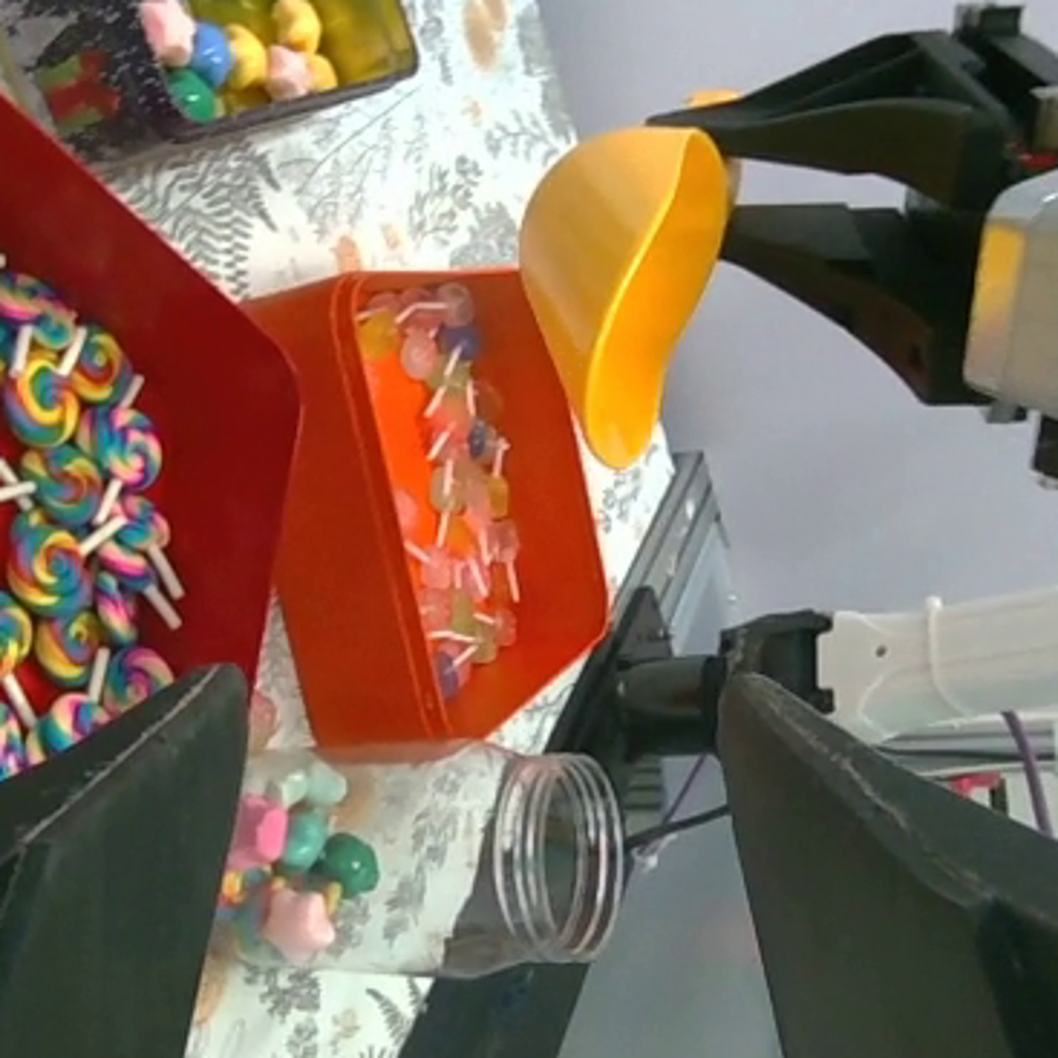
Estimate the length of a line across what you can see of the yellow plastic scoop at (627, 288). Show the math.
True span ≈ 4.8 cm
Opposite edges: (519, 247), (689, 312)
Span in the image = √((689 - 519)² + (312 - 247)²) = 182 px
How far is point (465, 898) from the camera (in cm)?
33.5
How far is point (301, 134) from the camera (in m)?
0.48
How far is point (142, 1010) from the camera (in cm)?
10.7
